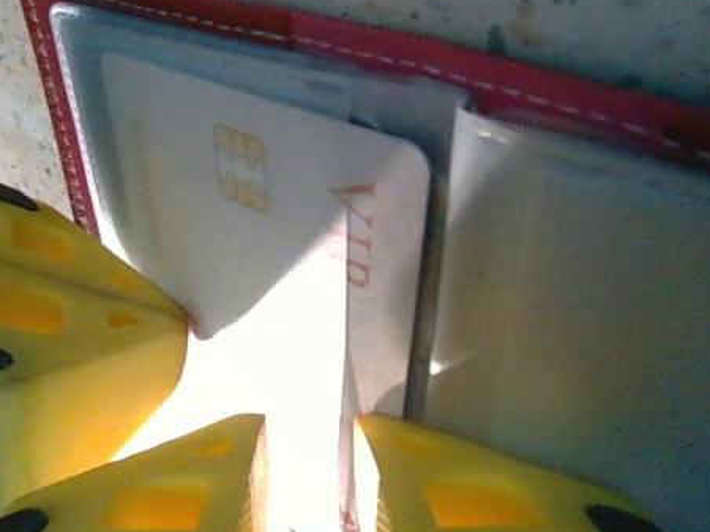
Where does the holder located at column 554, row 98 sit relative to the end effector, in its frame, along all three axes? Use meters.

Right 0.022 m, up 0.057 m and back 0.012 m

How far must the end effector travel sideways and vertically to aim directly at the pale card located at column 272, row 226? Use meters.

Left 0.006 m and up 0.033 m

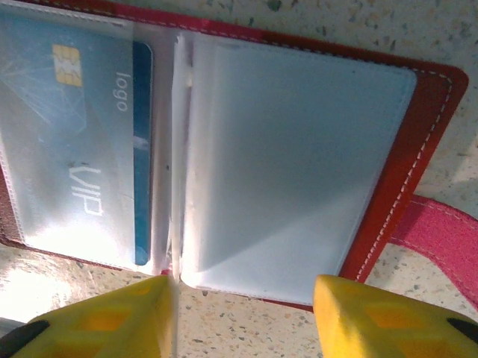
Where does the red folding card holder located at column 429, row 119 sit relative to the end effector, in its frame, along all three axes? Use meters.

Right 0.053 m, up 0.051 m and forward 0.015 m

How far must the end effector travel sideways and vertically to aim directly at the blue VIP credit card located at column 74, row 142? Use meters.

Left 0.058 m and up 0.041 m

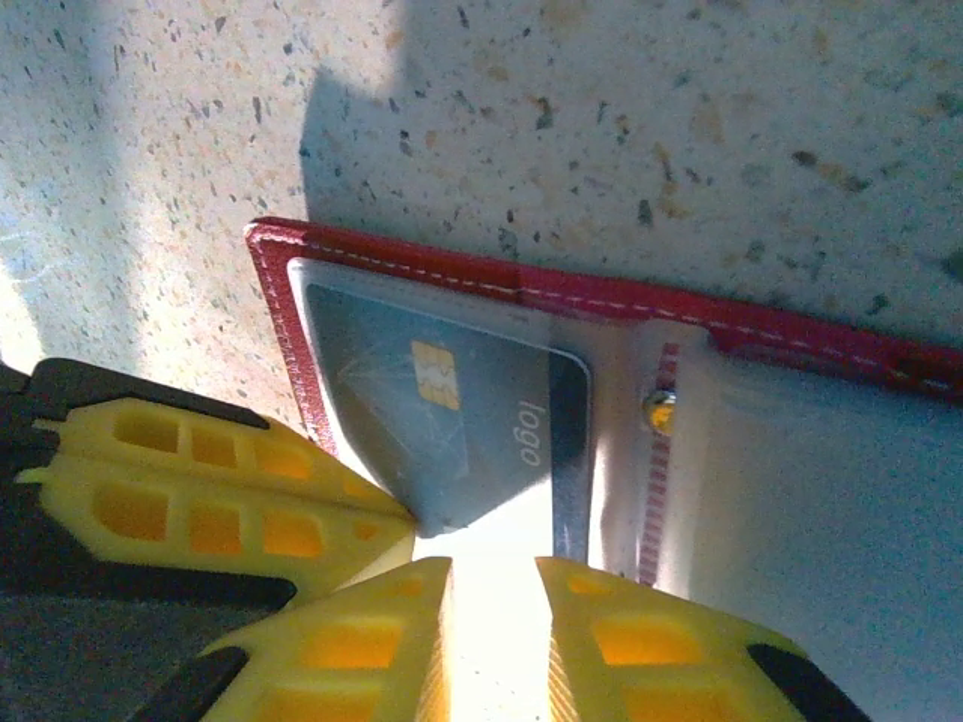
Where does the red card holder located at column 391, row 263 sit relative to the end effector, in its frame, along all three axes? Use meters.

Left 0.016 m, up 0.046 m and forward 0.020 m

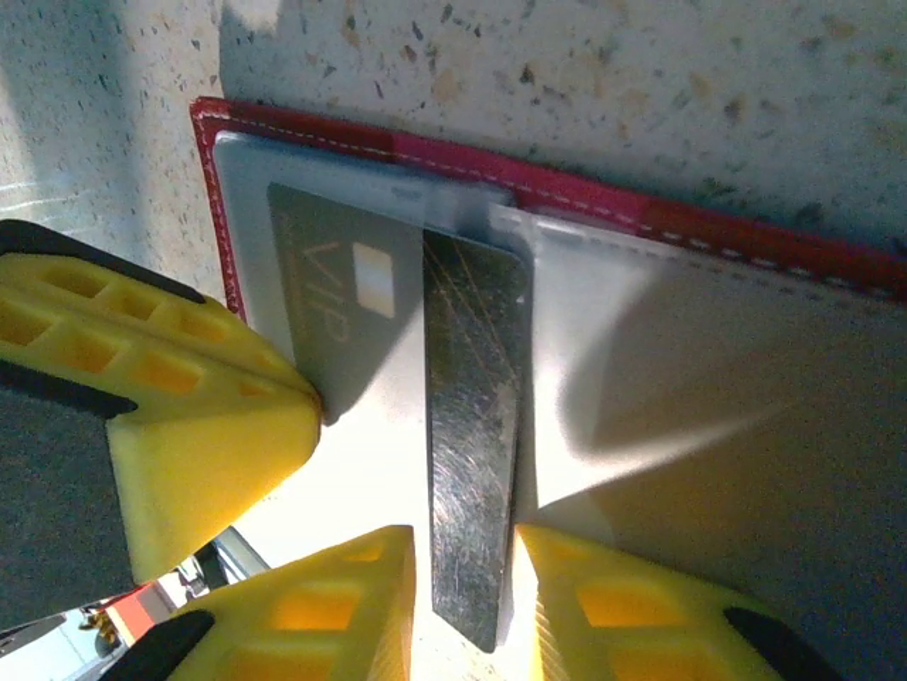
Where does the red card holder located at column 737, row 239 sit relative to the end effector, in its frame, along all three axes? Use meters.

Right 0.027 m, up 0.057 m and back 0.013 m

